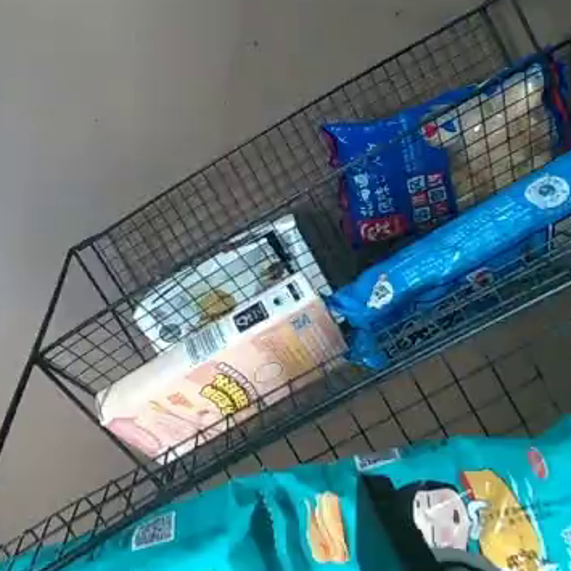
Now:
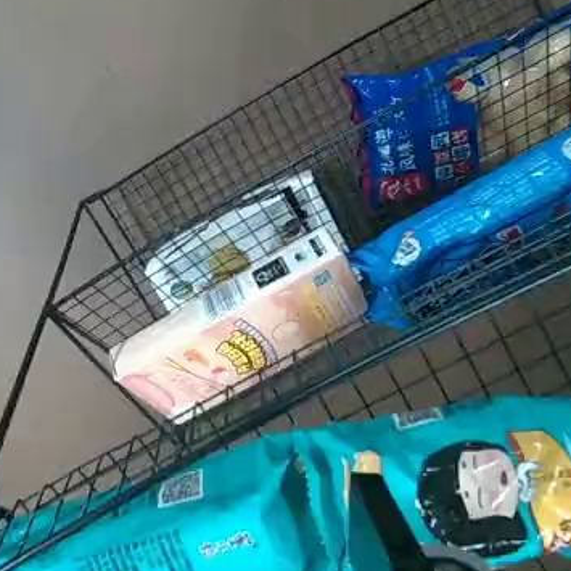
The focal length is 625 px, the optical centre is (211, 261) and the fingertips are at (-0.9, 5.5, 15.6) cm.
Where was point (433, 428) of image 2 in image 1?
[390, 469]
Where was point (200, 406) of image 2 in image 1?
[172, 450]
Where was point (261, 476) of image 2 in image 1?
[229, 518]
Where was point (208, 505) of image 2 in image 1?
[177, 547]
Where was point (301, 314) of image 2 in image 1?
[282, 356]
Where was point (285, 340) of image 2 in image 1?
[267, 381]
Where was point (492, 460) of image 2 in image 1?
[445, 499]
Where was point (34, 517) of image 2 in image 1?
[14, 561]
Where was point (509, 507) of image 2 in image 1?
[460, 544]
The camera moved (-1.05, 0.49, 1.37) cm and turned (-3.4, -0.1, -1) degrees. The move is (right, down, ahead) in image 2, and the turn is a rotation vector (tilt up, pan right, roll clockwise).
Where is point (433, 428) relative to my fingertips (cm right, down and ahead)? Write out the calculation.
In image 1: (390, 469)
Lens distortion: small
With the camera's turn undone = (390, 469) rotated by (3.4, 0.1, 1) degrees = (385, 432)
Shift in x = 385 - 433 = -48 px
Pixels from centre = 385 - 211 = 174 px
Depth = (focal length * move right - pixels from centre * move ahead) / shift = (625 * (-1.05) - 174 * 1.37) / (-48) = (-656.25 - 238.38) / (-48) = -894.63 / (-48) = 18.6 cm
Right of the camera = (x - centre x) * depth / focal length = (433 - 211) * 18.6 / 625 = 6.6 cm
Down from the camera = (y - centre y) * depth / focal length = (428 - 261) * 18.6 / 625 = 5.0 cm
From the fingertips = (right, down, depth) - fingertips = (6.6, 5.0, 18.6) - (-0.9, 5.5, 15.6) = (7.5, -0.5, 3.0) cm
Is that point where the fingertips would close? no
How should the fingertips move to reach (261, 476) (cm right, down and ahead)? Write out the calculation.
In image 1: (229, 518)
Lens distortion: small
With the camera's turn undone = (229, 518) rotated by (3.4, 0.1, 1) degrees = (226, 476)
Shift in x = 226 - 261 = -35 px
Pixels from centre = 226 - 211 = 15 px
Depth = (focal length * move right - pixels from centre * move ahead) / shift = (625 * (-1.05) - 15 * 1.37) / (-35) = (-656.25 - 20.55) / (-35) = -676.8 / (-35) = 19.3 cm
Right of the camera = (x - centre x) * depth / focal length = (261 - 211) * 19.3 / 625 = 1.5 cm
Down from the camera = (y - centre y) * depth / focal length = (476 - 261) * 19.3 / 625 = 6.6 cm
From the fingertips = (right, down, depth) - fingertips = (1.5, 6.6, 19.3) - (-0.9, 5.5, 15.6) = (2.4, 1.1, 3.7) cm
Is that point where the fingertips would close? no
